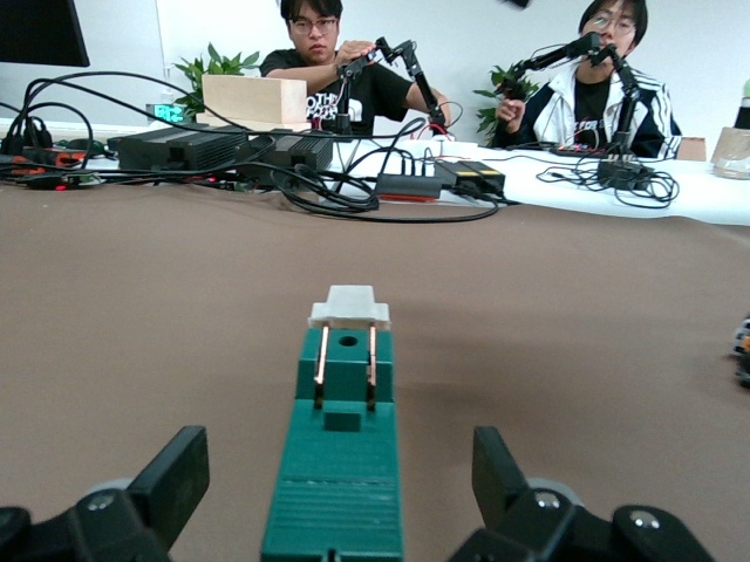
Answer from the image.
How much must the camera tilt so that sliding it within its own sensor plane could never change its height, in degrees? 66°
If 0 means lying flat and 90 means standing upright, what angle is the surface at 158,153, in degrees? 83°
